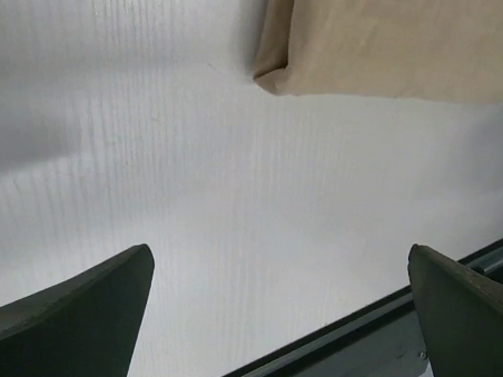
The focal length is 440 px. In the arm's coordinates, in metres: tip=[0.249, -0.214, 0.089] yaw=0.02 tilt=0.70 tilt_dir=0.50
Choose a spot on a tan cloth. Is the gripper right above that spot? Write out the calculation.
Tan cloth: pixel (425, 13)
Where the gripper would land: (172, 172)
Error right in the picture ≈ 0.137 m
Error up in the picture ≈ 0.060 m
Picture right, in the arm's axes = (cos(yaw), sin(yaw)) = (cos(0.02), sin(0.02)) = (1.000, 0.020)
Picture up, in the arm's axes = (-sin(yaw), cos(yaw)) = (-0.020, 1.000)
Move = error right * picture right + error up * picture up = 0.137 * (1.000, 0.020) + 0.060 * (-0.020, 1.000) = (0.136, 0.063) m
New position = tip + move = (0.249, -0.214) + (0.136, 0.063) = (0.385, -0.151) m
Length of the move = sqrt(0.136^2 + 0.063^2) = 0.150 m
Lined up (within 0.02 m)? 0.150 >= 0.02, so no
